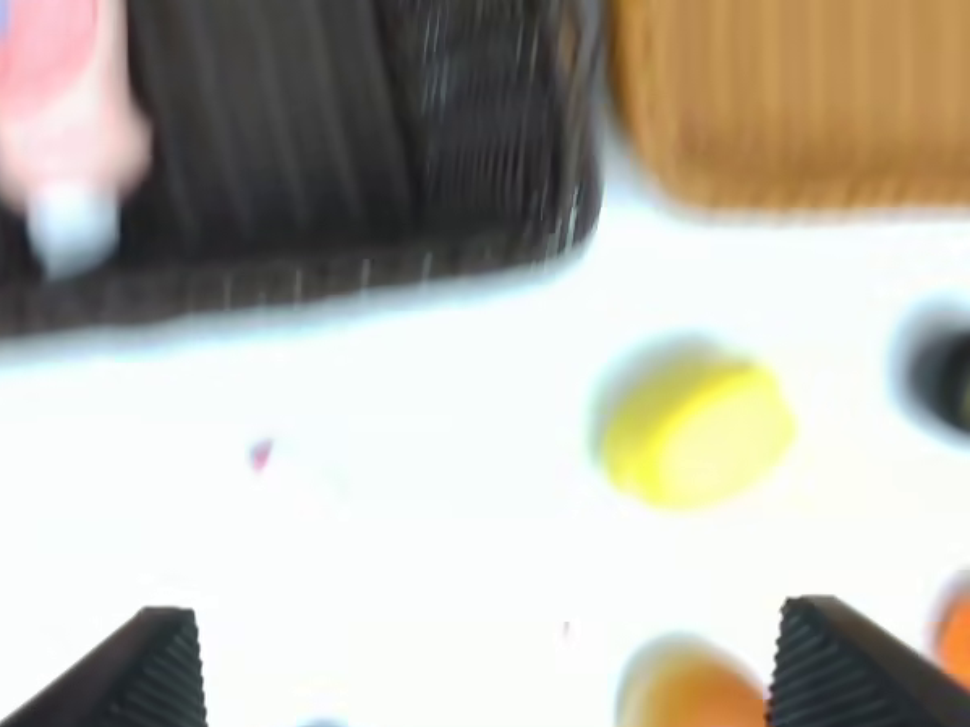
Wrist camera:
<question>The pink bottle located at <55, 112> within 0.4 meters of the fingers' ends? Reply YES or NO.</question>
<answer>YES.</answer>
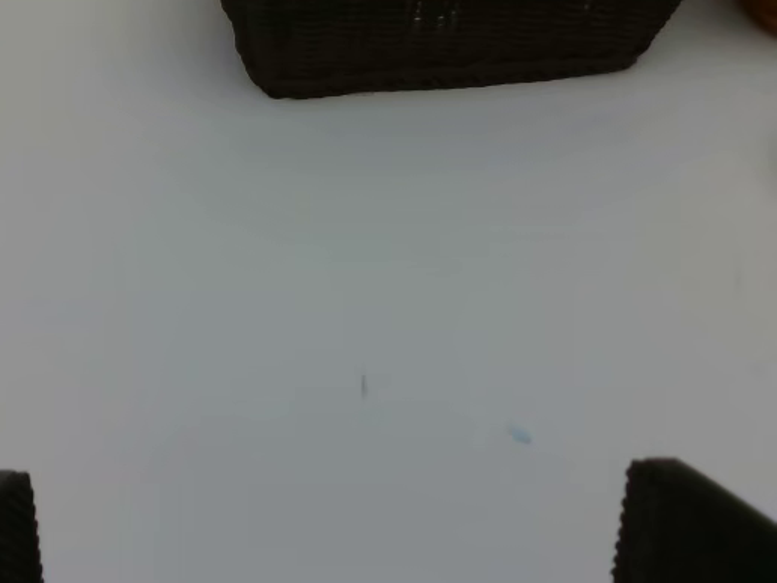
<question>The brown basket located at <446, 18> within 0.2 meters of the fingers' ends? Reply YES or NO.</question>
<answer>NO.</answer>
